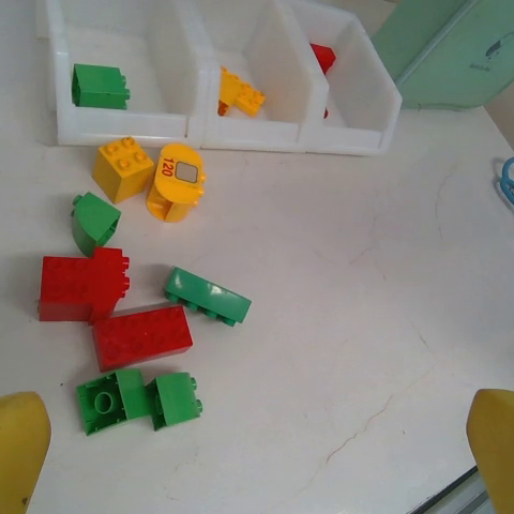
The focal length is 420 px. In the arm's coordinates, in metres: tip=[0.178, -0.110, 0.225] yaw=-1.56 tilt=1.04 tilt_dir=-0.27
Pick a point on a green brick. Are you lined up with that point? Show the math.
Green brick: at (189, 289)
Spot straight below the gripper: (109, 470)
Offset right in the image ≈ 0.035 m
Offset up in the image ≈ 0.122 m
Image right, in the arm's axes = (cos(yaw), sin(yaw)) = (cos(-1.56), sin(-1.56)) = (0.011, -1.000)
Image up, in the arm's axes = (-sin(yaw), cos(yaw)) = (1.000, 0.011)
Move = offset right · image right + offset up · image up = 0.035 · (0.011, -1.000) + 0.122 · (1.000, 0.011) = (0.122, -0.034) m
New position = tip + move = (0.178, -0.110) + (0.122, -0.034) = (0.300, -0.144) m
Distance to move = √(0.122² + (-0.034)²) = 0.127 m
Lined up (within 0.02 m)? 0.127 ≥ 0.02, so no
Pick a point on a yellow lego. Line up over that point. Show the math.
Yellow lego: at (124, 168)
Spot straight below the gripper: (109, 470)
Offset right in the image ≈ -0.028 m, after correcting for the viewing angle (in raw pixels, the point is right of the landing spot)
Offset up in the image ≈ 0.201 m
Image right, in the arm's axes = (cos(yaw), sin(yaw)) = (cos(-1.56), sin(-1.56)) = (0.011, -1.000)
Image up, in the arm's axes = (-sin(yaw), cos(yaw)) = (1.000, 0.011)
Move = offset right · image right + offset up · image up = -0.028 · (0.011, -1.000) + 0.201 · (1.000, 0.011) = (0.201, 0.030) m
New position = tip + move = (0.178, -0.110) + (0.201, 0.030) = (0.379, -0.080) m
Distance to move = √(0.201² + 0.030²) = 0.203 m
Lined up already (within 0.02 m)? 0.203 ≥ 0.02, so no
